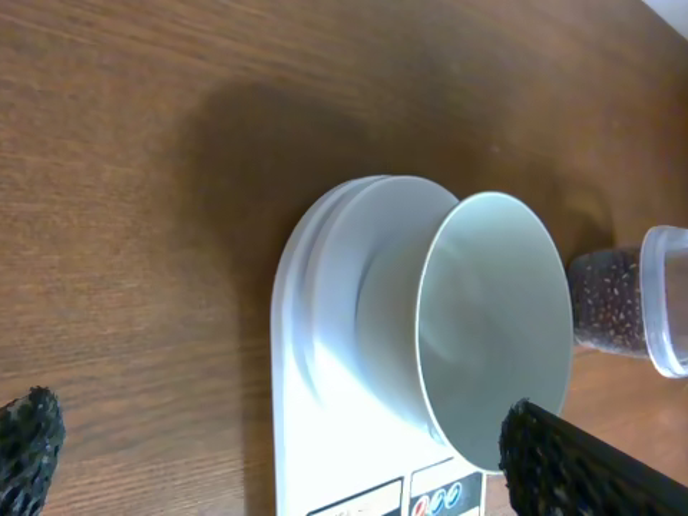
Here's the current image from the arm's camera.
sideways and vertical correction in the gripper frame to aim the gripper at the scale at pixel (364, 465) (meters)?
Right 0.038 meters, then down 0.122 meters.
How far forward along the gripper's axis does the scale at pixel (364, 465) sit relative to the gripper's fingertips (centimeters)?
Around 9.2 centimeters.
